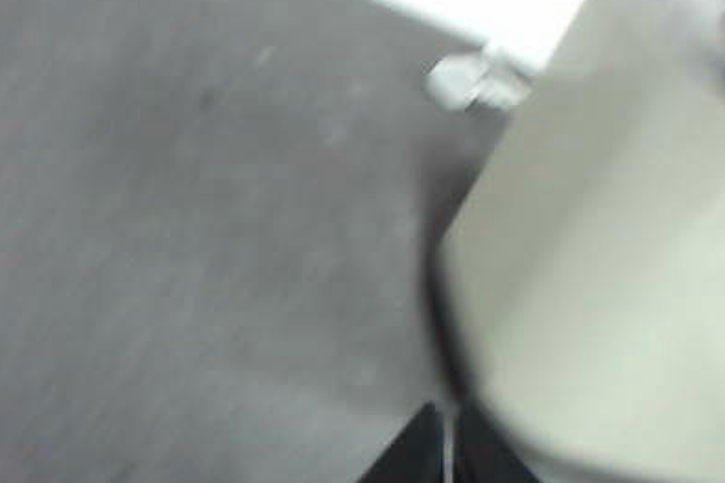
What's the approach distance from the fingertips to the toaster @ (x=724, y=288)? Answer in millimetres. 160 mm.
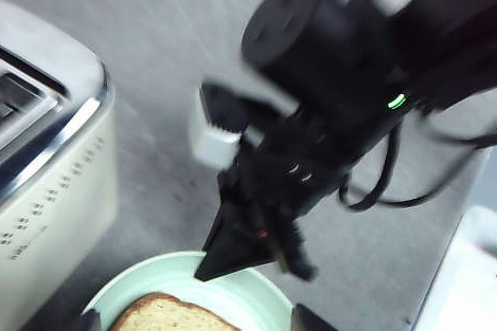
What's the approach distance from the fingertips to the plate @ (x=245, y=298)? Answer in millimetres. 241 mm.
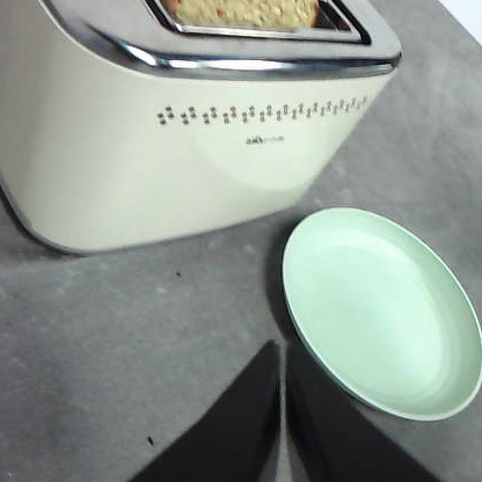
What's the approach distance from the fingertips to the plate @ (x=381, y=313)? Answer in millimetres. 308 mm.
